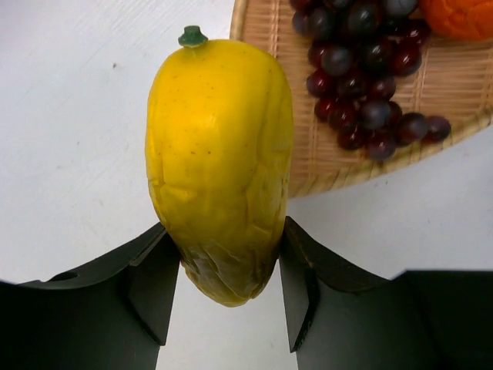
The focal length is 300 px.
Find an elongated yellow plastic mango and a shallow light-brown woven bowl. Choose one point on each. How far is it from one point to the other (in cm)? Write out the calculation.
Elongated yellow plastic mango: at (219, 147), depth ≈ 8.0 cm
Shallow light-brown woven bowl: at (462, 85), depth ≈ 21.9 cm
Gap in the image plane ≈ 18.0 cm
Depth gap = 21.9 - 8.0 = 13.9 cm
Straight-line distance = √(gap in the image plane² + depth gap²) = √(18.0² + 13.9²) = 22.7 cm
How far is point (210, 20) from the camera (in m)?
0.257
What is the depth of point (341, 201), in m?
0.281
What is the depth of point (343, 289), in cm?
5.8
